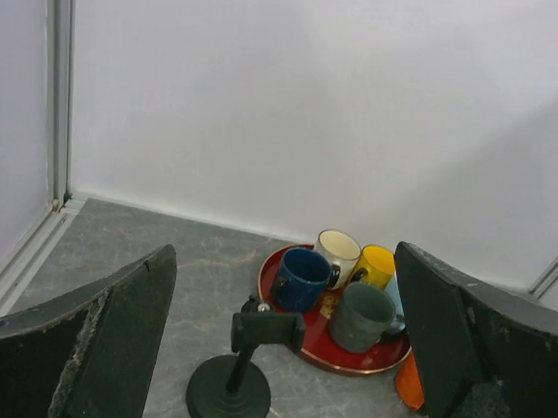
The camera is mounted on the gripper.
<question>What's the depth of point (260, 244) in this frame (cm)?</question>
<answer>79.9 centimeters, roughly.</answer>
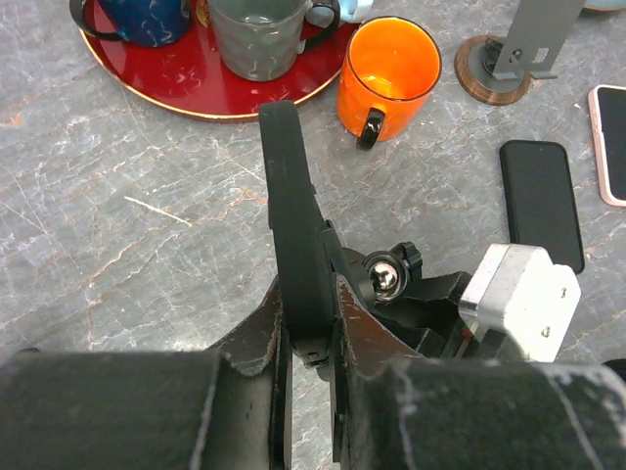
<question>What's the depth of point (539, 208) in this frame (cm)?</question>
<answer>40.5 centimeters, roughly.</answer>
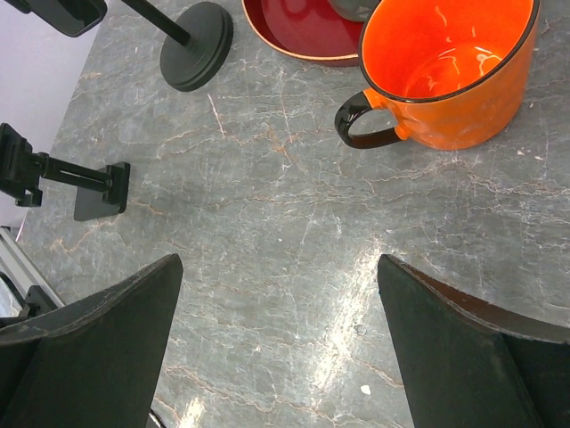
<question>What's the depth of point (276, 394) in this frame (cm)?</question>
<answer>28.5 centimeters, roughly.</answer>
